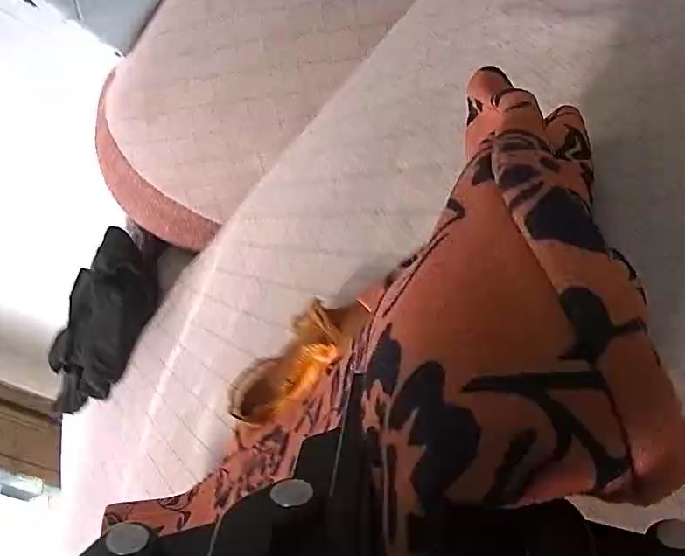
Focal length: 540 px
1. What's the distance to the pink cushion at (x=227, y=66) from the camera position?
0.550 m
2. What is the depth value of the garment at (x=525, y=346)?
0.082 m
